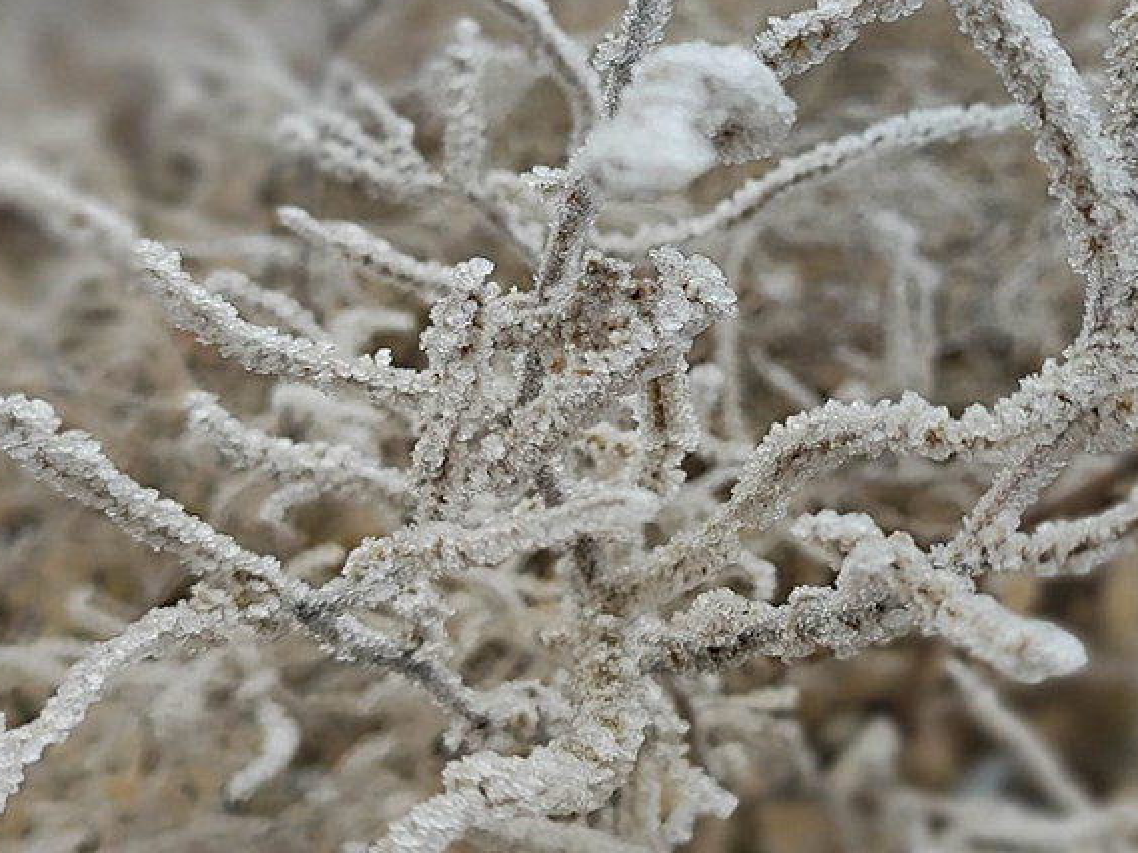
estimated depth of the white clump of frost = 170 mm
larger camera distance the spot at pixel (x=618, y=653) or the spot at pixel (x=1074, y=421) = the spot at pixel (x=618, y=653)
the spot at pixel (x=205, y=581) distance from lens = 212 mm
camera range to the spot at pixel (x=628, y=287) = 210 mm
